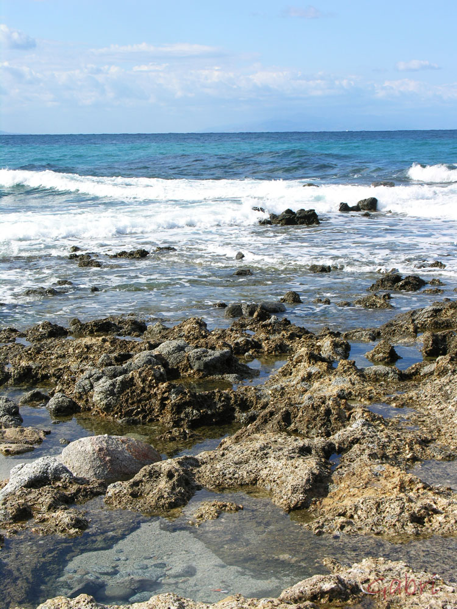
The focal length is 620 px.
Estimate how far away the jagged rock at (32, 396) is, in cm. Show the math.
Opposite edges: (19, 400), (49, 397)
Actual span ≈ 32.0 cm
Span in pixels = √((49 − 19)² + (400 − 397)²) = 30 px
Depth = focal length × actual span ÷ span in pixels = 620 × 32.0 ÷ 30 = 661.3 cm
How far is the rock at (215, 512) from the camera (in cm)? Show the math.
Opposite edges: (189, 523), (242, 505)
Actual span ≈ 36.8 cm
Span in pixels = √((242 − 189)² + (523 − 505)²) = 56 px
Depth = focal length × actual span ÷ span in pixels = 620 × 36.8 ÷ 56 = 407.4 cm
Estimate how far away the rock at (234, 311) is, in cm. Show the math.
Opposite edges: (224, 312), (242, 312)
Actual span ≈ 27.9 cm
Span in pixels = 242 − 224 = 18 px
Depth = focal length × actual span ÷ span in pixels = 620 × 27.9 ÷ 18 = 961.0 cm
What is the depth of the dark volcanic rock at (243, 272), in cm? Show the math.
Opposite edges: (233, 274), (252, 274)
Actual span ≈ 39.1 cm
Span in pixels = 252 − 233 = 19 px
Depth = focal length × actual span ÷ span in pixels = 620 × 39.1 ÷ 19 = 1275.9 cm
